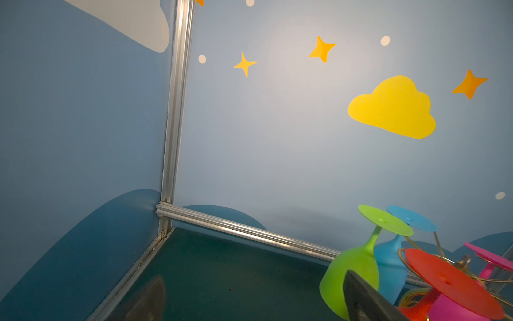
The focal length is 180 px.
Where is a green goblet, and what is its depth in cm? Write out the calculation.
Location: (357, 260)
Opposite edges: (329, 307), (389, 214)
Size in the image = sqrt((389 - 329)^2 + (307 - 214)^2) = 111 px
Actual size ≈ 17.5 cm
Depth = focal length * actual size / size in the image = 180 * 17.5 / 111 = 28.4 cm
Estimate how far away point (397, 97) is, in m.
0.485
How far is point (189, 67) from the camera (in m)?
0.506
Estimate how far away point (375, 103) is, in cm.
49.4
